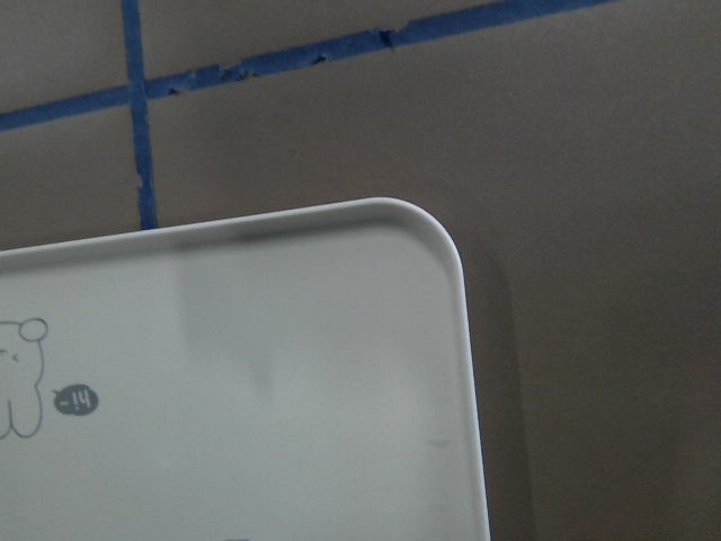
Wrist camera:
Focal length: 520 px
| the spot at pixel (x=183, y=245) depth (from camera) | 0.254 metres. |
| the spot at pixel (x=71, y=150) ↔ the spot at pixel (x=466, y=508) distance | 0.262 metres. |
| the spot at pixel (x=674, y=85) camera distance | 0.200 metres. |
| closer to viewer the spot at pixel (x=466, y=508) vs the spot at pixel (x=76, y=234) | The spot at pixel (x=466, y=508). |
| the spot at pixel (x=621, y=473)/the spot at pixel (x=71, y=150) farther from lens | The spot at pixel (x=71, y=150). |
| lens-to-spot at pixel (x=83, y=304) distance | 0.270 metres. |
